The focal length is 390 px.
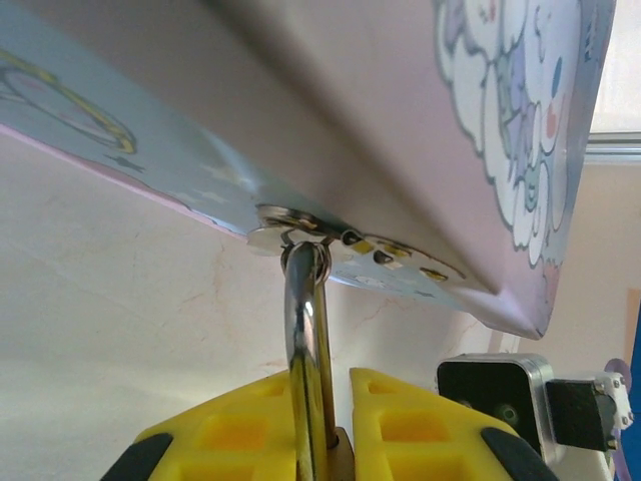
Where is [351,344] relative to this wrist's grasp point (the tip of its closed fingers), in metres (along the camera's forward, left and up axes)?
(0.085, -0.012, -0.013)

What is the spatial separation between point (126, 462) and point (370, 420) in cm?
3.8

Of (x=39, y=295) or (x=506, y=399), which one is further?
(x=506, y=399)

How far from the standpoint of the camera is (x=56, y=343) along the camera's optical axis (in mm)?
81

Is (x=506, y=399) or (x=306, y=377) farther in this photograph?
(x=506, y=399)

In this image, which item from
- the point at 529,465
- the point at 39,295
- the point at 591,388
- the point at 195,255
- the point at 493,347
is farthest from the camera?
the point at 493,347

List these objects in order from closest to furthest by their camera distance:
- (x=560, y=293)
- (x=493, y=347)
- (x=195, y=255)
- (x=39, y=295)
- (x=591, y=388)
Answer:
(x=39, y=295)
(x=195, y=255)
(x=591, y=388)
(x=493, y=347)
(x=560, y=293)

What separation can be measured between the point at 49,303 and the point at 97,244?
0.015 metres

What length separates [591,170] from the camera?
0.670 m

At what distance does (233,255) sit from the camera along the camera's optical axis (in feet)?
0.382

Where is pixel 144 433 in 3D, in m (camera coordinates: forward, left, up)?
(0.064, 0.029, -0.032)

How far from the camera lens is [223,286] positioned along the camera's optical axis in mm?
115

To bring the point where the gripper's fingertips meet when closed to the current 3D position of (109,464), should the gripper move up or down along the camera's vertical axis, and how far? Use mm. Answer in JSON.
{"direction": "down", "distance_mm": 20}

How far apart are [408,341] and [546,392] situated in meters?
0.086

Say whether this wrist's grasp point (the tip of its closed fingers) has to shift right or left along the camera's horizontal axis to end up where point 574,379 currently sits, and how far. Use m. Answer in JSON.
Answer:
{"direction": "right", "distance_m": 0.096}

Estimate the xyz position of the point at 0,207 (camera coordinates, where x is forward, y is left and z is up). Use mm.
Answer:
(71, 58, 6)

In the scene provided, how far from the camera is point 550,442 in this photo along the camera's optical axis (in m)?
0.145

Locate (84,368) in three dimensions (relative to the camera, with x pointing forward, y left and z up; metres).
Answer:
(0.087, 0.053, -0.029)

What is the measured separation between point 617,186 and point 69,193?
0.779 meters

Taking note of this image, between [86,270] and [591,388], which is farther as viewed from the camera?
[591,388]

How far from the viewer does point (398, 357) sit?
0.222m

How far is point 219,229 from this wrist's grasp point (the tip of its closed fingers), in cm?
5.1

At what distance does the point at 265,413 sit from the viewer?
7.0cm

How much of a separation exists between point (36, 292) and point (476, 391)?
158 mm

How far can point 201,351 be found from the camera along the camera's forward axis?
11.2cm

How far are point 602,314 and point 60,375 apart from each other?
0.678 m

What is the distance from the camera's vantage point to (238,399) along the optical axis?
7.5 centimetres
